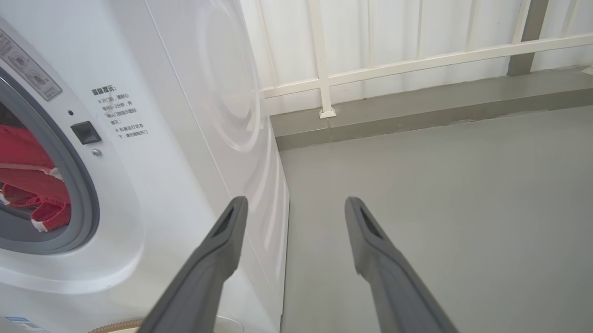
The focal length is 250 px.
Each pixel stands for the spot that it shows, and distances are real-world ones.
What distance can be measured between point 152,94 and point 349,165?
0.741 m

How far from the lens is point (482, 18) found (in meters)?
0.908

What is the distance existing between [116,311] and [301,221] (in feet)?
1.478

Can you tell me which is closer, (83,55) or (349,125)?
(83,55)

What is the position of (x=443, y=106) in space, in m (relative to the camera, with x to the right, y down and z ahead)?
(0.559, -0.229, 0.941)

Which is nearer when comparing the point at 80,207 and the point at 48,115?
the point at 48,115

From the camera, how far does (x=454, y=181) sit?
2.332 feet

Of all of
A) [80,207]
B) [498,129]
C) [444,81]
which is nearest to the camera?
[80,207]

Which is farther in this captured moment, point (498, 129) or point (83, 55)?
point (498, 129)

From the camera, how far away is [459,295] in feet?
1.547

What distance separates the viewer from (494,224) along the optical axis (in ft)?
1.889

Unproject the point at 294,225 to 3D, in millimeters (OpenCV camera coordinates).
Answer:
(-5, 167, 692)

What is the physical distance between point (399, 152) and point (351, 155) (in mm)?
165

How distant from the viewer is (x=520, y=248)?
0.515 metres

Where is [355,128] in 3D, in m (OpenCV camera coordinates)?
(0.229, -0.146, 0.962)

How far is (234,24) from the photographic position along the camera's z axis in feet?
1.436

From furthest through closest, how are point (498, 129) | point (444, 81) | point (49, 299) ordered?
point (444, 81) > point (498, 129) > point (49, 299)

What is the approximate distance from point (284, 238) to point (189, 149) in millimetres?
439

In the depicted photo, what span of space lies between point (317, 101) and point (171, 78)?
887 mm

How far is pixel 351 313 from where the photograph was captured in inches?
19.06

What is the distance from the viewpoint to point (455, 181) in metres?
0.709

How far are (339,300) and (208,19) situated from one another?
21.73 inches

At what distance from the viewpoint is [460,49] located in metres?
0.968
